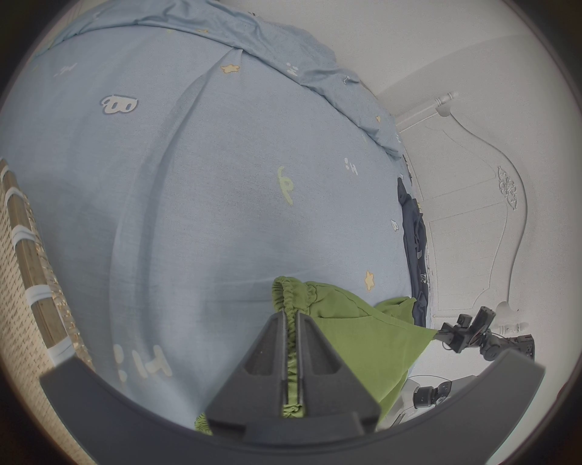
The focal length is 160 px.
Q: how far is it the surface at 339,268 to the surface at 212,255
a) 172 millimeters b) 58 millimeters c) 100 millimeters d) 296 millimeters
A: a
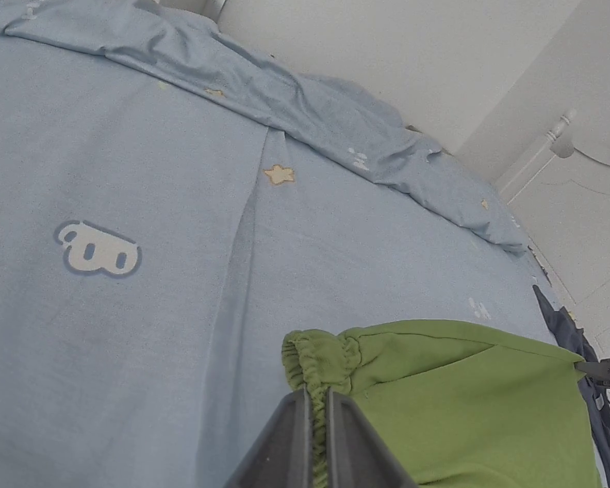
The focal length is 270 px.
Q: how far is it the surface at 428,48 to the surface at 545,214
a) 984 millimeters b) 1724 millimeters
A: a
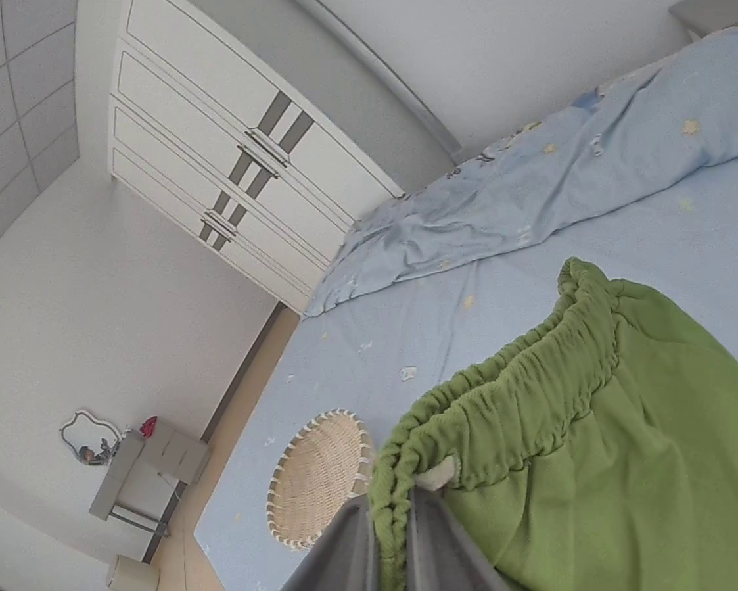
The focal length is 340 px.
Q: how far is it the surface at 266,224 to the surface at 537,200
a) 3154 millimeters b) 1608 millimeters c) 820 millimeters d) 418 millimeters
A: b
